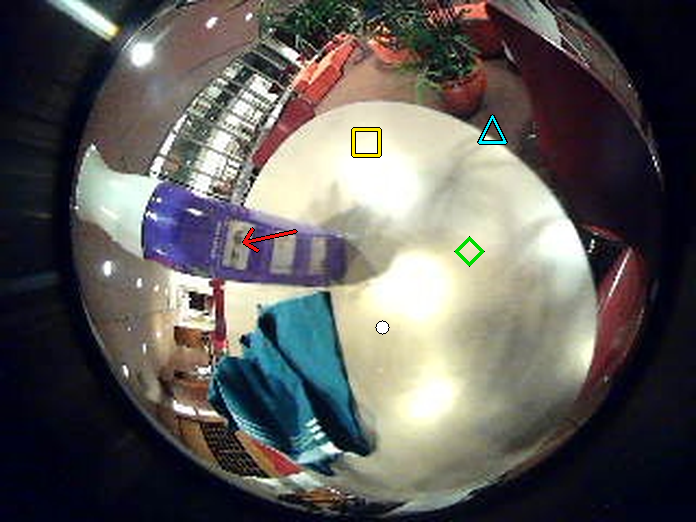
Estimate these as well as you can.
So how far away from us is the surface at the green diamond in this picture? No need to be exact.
3 inches, roughly.

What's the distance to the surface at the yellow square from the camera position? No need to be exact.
The surface at the yellow square sits about 7 inches away.

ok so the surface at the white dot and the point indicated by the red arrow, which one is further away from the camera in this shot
That's the surface at the white dot.

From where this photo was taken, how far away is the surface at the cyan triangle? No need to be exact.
I'd estimate 31 inches.

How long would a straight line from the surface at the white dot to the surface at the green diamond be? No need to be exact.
About 3 inches apart.

